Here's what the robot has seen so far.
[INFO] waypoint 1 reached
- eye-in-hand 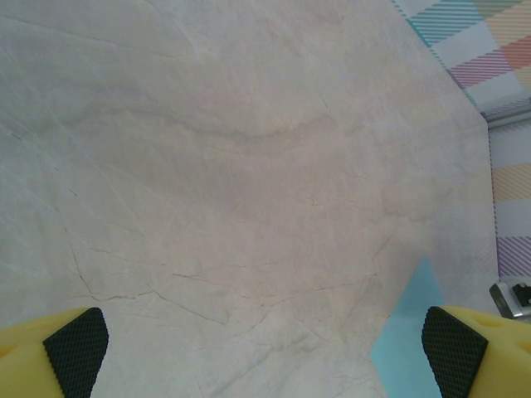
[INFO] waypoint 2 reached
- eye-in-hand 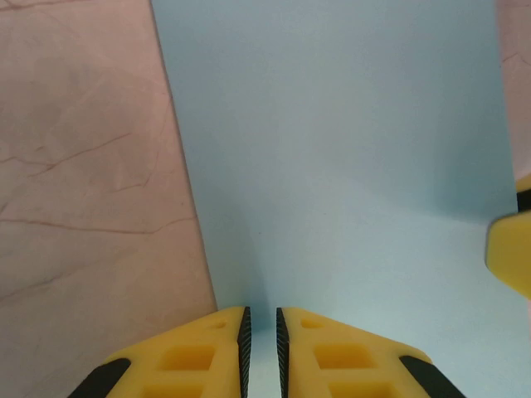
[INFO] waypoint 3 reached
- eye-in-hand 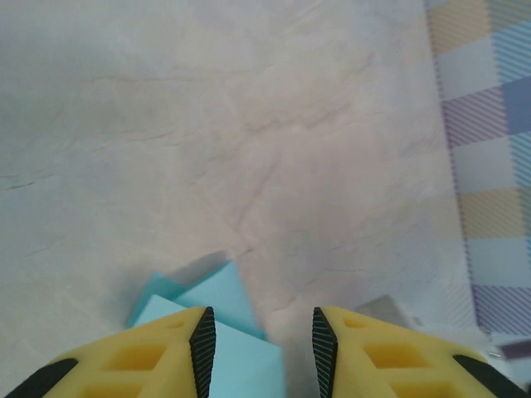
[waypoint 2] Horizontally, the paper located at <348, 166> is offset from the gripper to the right.
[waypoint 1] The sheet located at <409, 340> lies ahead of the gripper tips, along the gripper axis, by 22 centimeters.
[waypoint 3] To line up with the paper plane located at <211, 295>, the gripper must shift left.
